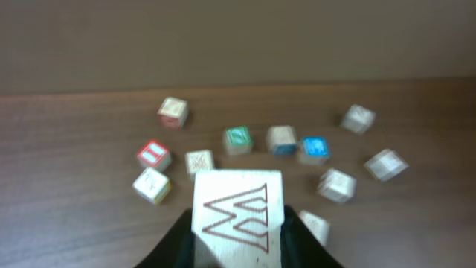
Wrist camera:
### I need the width of the top block at 172,112. (in millimeters) No need to be exact.
The top block at 172,112 has a width of 39 millimetres.

